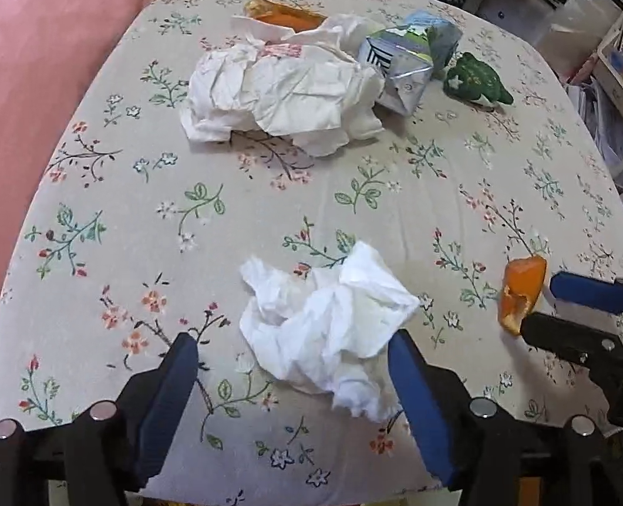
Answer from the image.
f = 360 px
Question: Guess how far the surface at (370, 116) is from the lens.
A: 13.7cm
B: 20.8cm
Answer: B

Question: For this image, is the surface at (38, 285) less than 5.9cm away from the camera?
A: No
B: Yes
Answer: A

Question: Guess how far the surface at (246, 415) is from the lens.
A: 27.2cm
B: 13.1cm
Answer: B

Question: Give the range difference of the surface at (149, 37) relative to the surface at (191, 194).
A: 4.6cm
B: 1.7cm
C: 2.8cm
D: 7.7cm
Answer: A

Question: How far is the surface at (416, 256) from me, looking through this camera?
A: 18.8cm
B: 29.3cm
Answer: A

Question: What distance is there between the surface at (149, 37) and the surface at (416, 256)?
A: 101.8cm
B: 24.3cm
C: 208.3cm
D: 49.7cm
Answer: B

